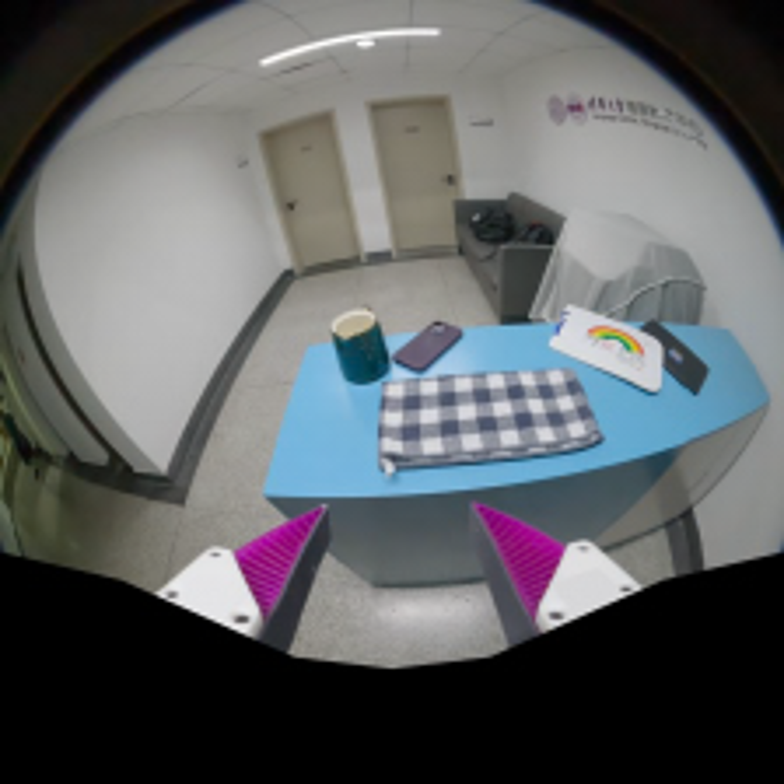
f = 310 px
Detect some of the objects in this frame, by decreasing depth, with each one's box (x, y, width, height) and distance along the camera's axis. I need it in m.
beige door: [262, 116, 98, 154]; 3.062 m
beige door: [371, 98, 87, 154]; 2.629 m
black bag: [472, 210, 42, 35]; 2.443 m
black bag: [518, 220, 35, 25]; 1.971 m
gray sofa: [455, 192, 109, 130]; 1.768 m
purple smartphone: [392, 322, 70, 49]; 0.662 m
white rainbow laptop sleeve: [550, 304, 112, 88]; 0.626 m
teal mug: [332, 308, 56, 77]; 0.564 m
checkered cloth: [378, 368, 224, 104]; 0.507 m

